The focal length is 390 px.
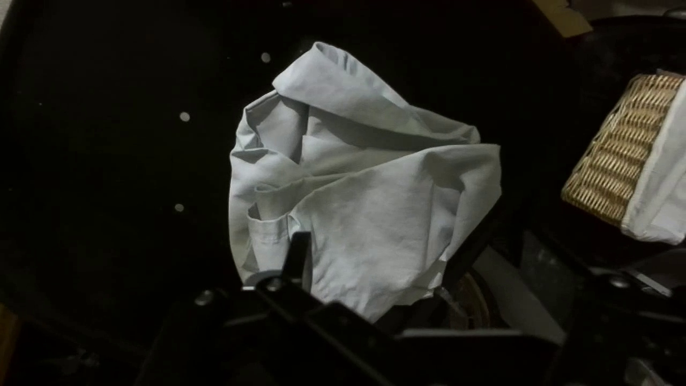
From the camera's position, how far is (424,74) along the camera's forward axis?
29.2 cm

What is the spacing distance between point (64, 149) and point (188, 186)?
0.078m

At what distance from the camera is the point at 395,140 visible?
0.278 metres

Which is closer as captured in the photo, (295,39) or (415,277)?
(295,39)

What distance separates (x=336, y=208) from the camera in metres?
0.272

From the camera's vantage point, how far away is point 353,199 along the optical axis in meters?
0.271

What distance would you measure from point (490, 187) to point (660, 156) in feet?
1.784

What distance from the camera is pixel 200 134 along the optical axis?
27.1 centimetres

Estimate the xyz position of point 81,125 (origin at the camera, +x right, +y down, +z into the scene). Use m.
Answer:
(-0.167, -0.045, 0.250)

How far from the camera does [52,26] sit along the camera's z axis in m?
0.225

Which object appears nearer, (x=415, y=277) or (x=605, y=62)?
(x=415, y=277)

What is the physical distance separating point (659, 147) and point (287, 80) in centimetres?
66.7

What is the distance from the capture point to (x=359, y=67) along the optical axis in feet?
0.890

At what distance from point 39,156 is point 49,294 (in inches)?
4.18

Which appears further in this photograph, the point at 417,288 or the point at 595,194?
the point at 595,194

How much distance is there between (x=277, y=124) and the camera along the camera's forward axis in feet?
0.908

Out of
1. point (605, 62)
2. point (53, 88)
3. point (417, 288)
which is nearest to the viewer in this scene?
point (53, 88)

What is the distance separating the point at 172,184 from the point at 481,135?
9.61 inches

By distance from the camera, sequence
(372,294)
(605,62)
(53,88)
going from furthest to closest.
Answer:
(605,62), (372,294), (53,88)

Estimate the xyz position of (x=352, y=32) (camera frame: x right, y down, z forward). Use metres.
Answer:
(0.006, -0.111, 0.268)

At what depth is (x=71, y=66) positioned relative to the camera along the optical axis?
0.236 meters

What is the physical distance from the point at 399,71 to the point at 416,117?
4.1 centimetres

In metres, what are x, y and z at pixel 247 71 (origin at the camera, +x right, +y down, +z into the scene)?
(-0.065, -0.082, 0.261)
